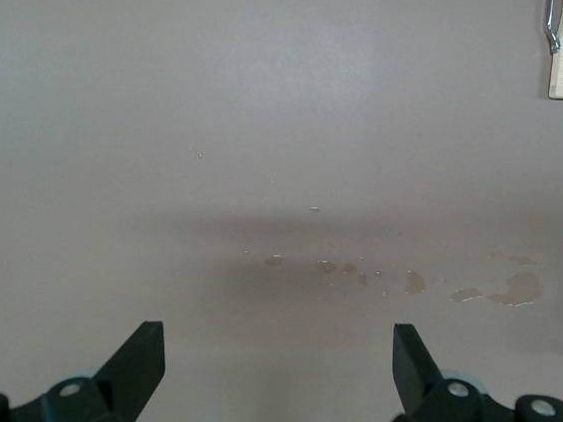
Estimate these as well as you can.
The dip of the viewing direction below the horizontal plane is 78 degrees.
